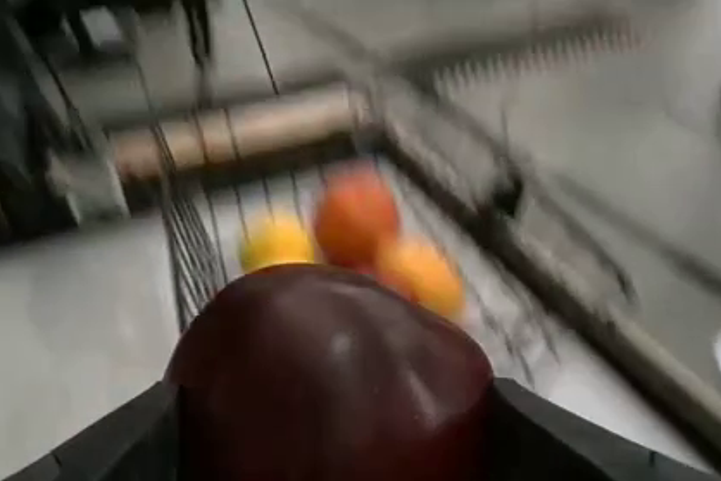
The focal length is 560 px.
Query: Can you tell whether the orange fruit at 359,212 is broader than 5.2 in?
Result: no
Query: From the camera, how far is the orange fruit at 359,212?
Result: ~14.0 in
